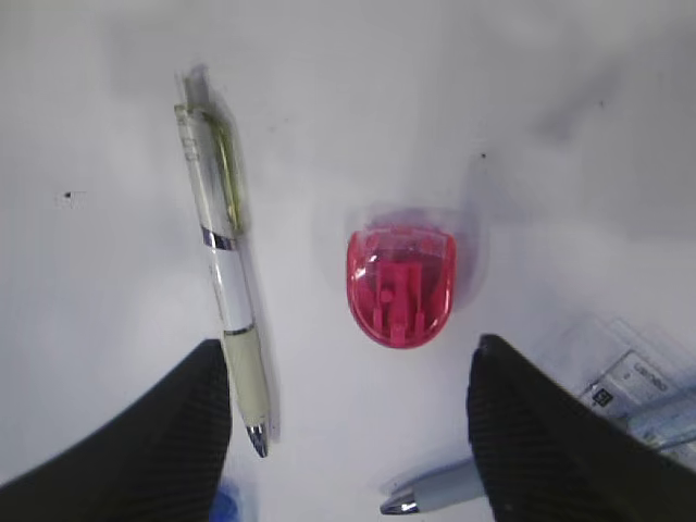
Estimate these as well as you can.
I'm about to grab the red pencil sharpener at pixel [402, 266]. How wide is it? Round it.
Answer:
4cm
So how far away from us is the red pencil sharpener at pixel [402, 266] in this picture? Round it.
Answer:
18cm
